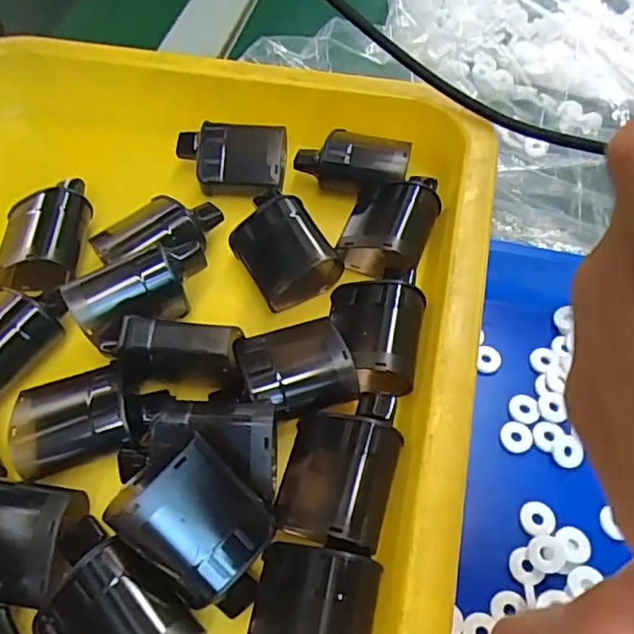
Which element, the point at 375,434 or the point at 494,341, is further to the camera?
the point at 494,341

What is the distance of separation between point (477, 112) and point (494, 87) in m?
0.124

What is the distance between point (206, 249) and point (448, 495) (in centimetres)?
15.2

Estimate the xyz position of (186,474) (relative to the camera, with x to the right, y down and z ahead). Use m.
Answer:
(-0.040, 0.048, 0.175)

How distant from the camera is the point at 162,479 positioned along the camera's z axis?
0.173 m

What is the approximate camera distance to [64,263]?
0.821ft

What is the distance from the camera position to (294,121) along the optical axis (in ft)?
0.998

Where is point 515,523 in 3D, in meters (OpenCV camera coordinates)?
(0.080, 0.083, 0.232)

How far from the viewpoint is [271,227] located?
0.254 m

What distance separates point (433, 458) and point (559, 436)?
0.304 feet

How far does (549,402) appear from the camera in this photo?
0.258 metres

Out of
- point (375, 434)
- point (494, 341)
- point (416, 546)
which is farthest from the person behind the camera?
point (494, 341)

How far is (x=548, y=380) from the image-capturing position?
0.265 meters

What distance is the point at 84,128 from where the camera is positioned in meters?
0.322

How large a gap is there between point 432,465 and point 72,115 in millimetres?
270

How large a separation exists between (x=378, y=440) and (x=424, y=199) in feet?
0.379

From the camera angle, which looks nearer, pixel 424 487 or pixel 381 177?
pixel 424 487

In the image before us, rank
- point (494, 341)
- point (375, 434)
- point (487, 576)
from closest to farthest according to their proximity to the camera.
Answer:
point (375, 434) < point (487, 576) < point (494, 341)

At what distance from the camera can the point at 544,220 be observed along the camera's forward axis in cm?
31.3

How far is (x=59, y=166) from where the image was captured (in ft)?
1.075

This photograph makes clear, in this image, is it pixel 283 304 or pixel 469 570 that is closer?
pixel 469 570

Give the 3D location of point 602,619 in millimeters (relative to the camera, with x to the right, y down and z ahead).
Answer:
(50, 53, 101)

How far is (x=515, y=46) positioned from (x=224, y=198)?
9.88 inches
